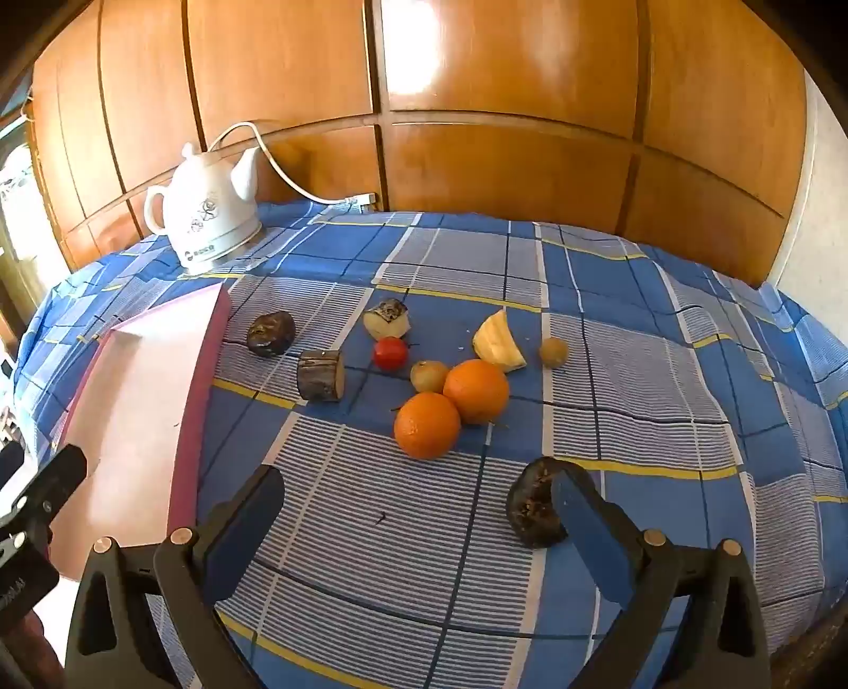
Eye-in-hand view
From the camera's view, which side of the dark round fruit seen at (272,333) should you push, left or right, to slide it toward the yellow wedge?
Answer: Left.
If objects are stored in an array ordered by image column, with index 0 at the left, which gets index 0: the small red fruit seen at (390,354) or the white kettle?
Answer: The white kettle.
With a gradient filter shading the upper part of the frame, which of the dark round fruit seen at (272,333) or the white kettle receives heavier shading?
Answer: The white kettle.
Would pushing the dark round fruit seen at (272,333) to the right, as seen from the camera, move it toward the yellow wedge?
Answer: Yes.
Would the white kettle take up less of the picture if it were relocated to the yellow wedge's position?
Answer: No.
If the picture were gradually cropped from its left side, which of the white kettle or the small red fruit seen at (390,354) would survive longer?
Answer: The small red fruit.
